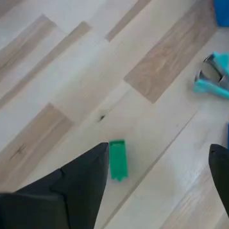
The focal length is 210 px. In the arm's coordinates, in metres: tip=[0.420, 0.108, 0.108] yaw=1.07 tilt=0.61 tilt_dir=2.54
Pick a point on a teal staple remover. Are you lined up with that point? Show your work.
Teal staple remover: pixel (217, 76)
Where the gripper would land, going straight down: (143, 161)
Gap right in the image: about 0.082 m
Gap up in the image: about 0.094 m
Image right, in the arm's axes = (cos(yaw), sin(yaw)) = (cos(1.07), sin(1.07)) = (0.480, 0.877)
Image up, in the arm's axes = (-sin(yaw), cos(yaw)) = (-0.877, 0.480)
Move = gap right * image right + gap up * image up = 0.082 * (0.480, 0.877) + 0.094 * (-0.877, 0.480) = (-0.043, 0.117) m
Goal = tip + move = (0.420, 0.108) + (-0.043, 0.117) = (0.377, 0.225) m
Length of the move = sqrt((-0.043)^2 + 0.117^2) = 0.125 m
Lined up (within 0.02 m)? 0.125 >= 0.02, so no
